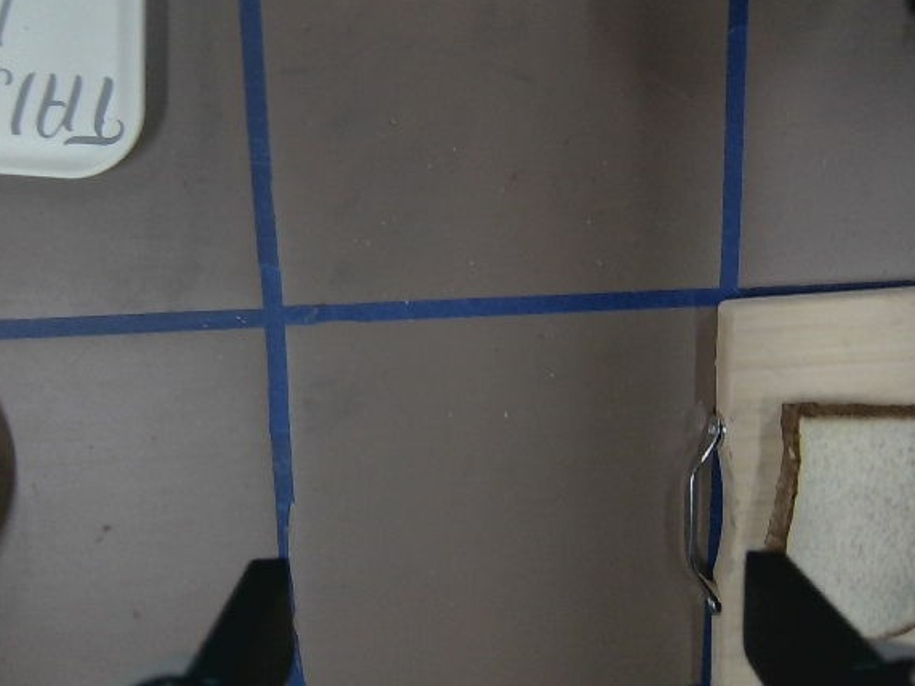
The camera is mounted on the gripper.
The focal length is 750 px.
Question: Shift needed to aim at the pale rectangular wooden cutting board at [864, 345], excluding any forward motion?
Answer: The move is 200 millimetres to the right and 9 millimetres up.

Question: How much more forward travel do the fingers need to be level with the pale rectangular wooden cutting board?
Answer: 231 millimetres.

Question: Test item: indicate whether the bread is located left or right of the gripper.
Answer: I'm going with right.

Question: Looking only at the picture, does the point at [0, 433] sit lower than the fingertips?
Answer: No.

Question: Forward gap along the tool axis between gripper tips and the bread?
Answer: About 225 millimetres.

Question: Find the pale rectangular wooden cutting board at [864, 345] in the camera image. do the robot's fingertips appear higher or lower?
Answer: The robot's fingertips are lower in the camera image.

